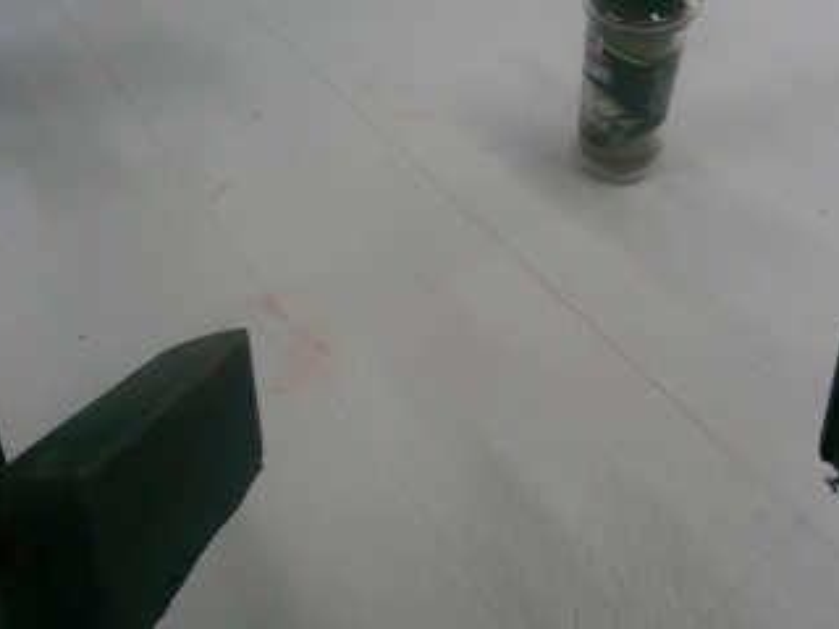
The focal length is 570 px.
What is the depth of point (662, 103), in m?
0.231
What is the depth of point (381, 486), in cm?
19.4
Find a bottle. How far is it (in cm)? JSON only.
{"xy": [635, 27], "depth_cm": 20.0}
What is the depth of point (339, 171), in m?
0.278
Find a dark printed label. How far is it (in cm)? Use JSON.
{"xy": [627, 85], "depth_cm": 21.8}
